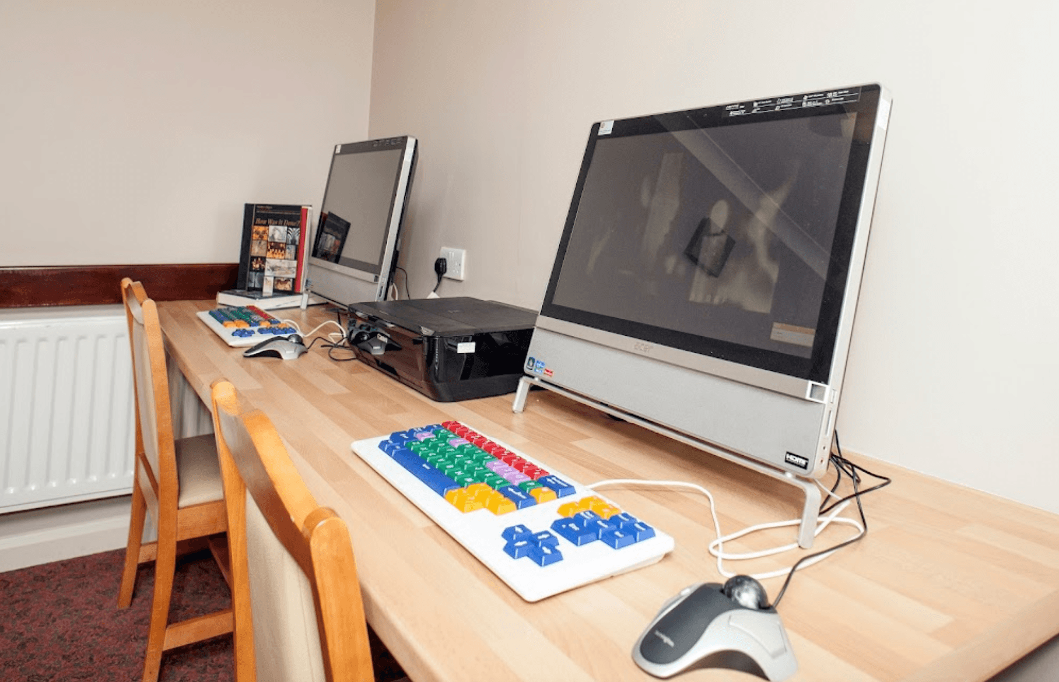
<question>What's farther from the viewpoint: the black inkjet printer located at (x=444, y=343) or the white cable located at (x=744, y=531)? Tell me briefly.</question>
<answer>The black inkjet printer, I'd say.</answer>
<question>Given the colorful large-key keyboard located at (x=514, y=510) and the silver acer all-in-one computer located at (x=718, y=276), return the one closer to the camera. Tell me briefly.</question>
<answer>Looks like the colorful large-key keyboard.</answer>
